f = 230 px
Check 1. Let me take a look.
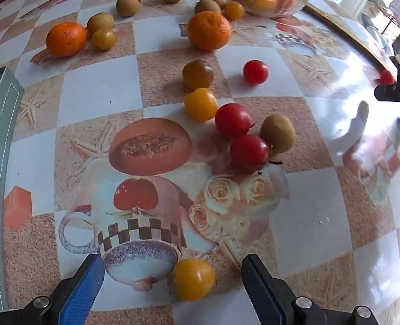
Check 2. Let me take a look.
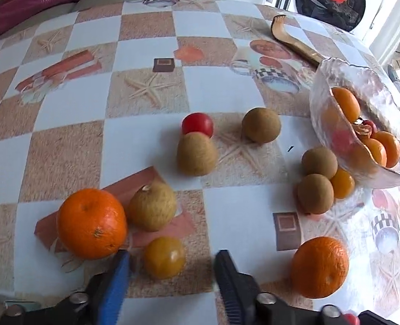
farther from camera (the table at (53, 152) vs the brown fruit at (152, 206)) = The table
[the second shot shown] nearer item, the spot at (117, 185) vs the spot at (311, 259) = The spot at (311, 259)
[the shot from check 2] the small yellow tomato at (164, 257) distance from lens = 10.2 cm
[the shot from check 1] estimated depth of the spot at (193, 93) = 13.9 cm
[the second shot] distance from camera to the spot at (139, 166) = 14.4 cm
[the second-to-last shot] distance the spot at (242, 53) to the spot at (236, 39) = 2.3 cm
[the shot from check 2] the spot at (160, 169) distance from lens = 14.5 cm
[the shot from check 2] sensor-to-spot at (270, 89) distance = 19.9 cm
